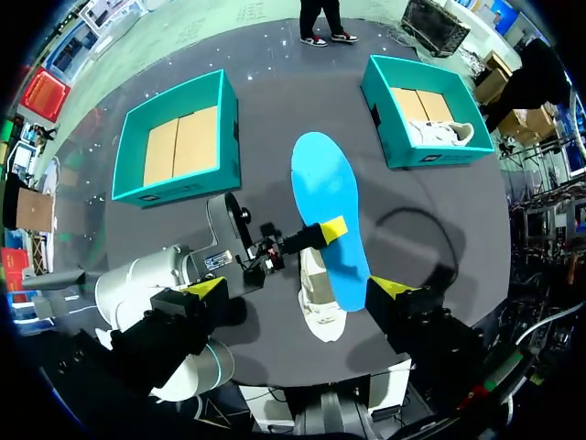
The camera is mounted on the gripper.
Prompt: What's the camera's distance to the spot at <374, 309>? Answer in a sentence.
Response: By my estimate, the spot at <374, 309> is 99 mm from the camera.

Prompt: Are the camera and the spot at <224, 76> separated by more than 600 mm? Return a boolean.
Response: false

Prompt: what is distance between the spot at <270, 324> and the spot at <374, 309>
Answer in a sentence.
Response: The actual distance between the spot at <270, 324> and the spot at <374, 309> is close to 435 mm.

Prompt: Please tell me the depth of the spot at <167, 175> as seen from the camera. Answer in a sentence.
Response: Looking through the camera, the spot at <167, 175> is about 494 mm away.

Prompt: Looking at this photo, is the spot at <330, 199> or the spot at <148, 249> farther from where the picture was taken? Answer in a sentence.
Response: Comparing how far the spot at <330, 199> and the spot at <148, 249> are from the camera, the farther is the spot at <148, 249>.

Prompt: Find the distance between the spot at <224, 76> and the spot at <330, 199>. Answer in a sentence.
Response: The spot at <330, 199> lies at a distance from the spot at <224, 76> of about 432 mm.

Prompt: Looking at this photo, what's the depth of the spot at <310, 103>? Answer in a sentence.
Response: The estimated depth of the spot at <310, 103> from the camera is 511 mm.

